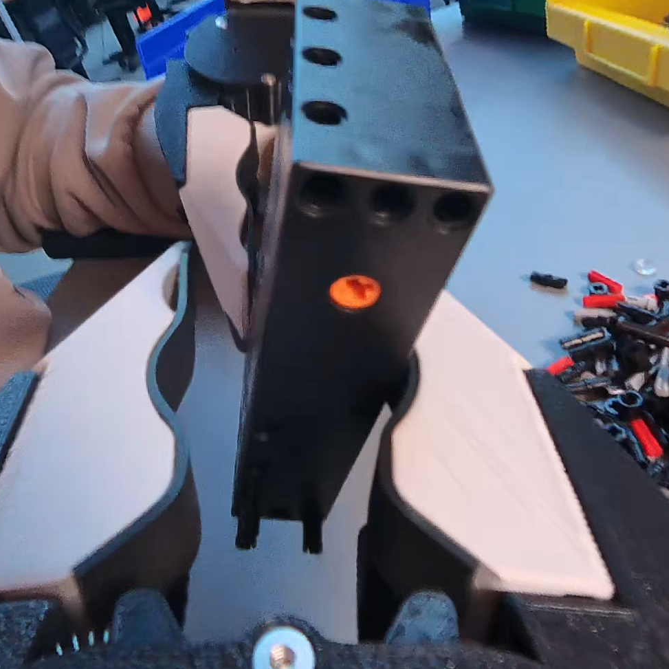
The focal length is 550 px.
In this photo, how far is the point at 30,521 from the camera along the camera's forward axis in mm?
67

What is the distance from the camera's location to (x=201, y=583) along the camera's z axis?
20.0 cm

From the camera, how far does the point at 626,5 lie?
425 millimetres

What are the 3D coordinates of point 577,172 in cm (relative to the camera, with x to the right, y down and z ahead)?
(14.1, -9.8, 33.5)

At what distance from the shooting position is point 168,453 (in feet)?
0.25

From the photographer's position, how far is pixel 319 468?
4.80 inches

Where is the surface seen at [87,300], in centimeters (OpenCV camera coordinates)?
(-17.5, -2.6, 37.6)

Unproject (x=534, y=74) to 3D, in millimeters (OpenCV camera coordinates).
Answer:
(161, -215, 455)

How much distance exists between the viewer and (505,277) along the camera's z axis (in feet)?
0.92

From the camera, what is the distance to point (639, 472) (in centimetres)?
8.0

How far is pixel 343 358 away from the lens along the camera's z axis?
0.09 meters

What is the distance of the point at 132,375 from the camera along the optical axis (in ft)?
0.29
